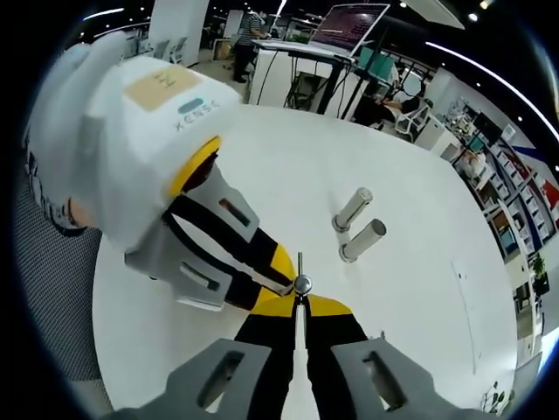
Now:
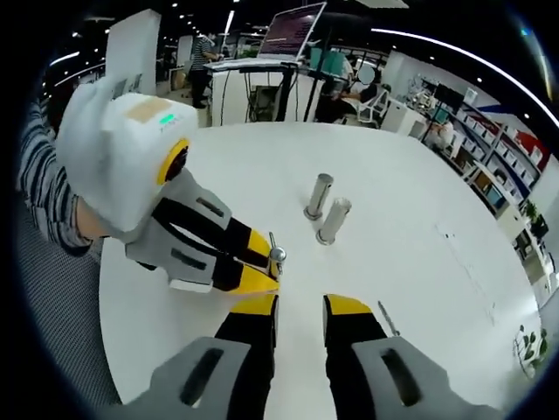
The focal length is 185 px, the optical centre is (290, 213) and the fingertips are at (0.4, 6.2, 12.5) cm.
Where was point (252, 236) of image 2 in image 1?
[278, 253]
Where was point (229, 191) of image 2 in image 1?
[255, 181]
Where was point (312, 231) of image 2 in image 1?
[336, 244]
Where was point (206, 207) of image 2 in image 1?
[230, 212]
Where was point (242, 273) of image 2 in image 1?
[258, 296]
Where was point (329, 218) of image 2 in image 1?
[359, 236]
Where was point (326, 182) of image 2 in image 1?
[364, 198]
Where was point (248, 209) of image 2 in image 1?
[273, 206]
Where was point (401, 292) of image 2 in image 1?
[405, 325]
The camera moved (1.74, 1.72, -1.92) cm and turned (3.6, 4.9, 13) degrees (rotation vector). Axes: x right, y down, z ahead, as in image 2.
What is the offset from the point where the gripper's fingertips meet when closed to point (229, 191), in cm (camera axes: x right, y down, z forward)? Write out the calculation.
Same point in image 1: (255, 181)
Lens distortion: too large to triangulate
Estimated depth ~ 26.5 cm
Right of the camera ~ -9.2 cm
Down from the camera ~ -3.4 cm
From the fingertips = (right, down, depth) - fingertips = (-9.2, -3.4, 26.5) - (0.4, 6.2, 12.5) = (-9.6, -9.6, 14.0) cm
Between the fingers? no
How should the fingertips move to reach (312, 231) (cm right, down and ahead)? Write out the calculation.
Same point in image 1: (336, 244)
Lens distortion: too large to triangulate
Estimated depth ~ 24.0 cm
Right of the camera = (x - centre x) * depth / focal length = (312 - 290) * 24.0 / 185 = 2.9 cm
Down from the camera = (y - centre y) * depth / focal length = (231 - 213) * 24.0 / 185 = 2.3 cm
From the fingertips = (right, down, depth) - fingertips = (2.9, 2.3, 24.0) - (0.4, 6.2, 12.5) = (2.5, -3.9, 11.5) cm
Between the fingers? no
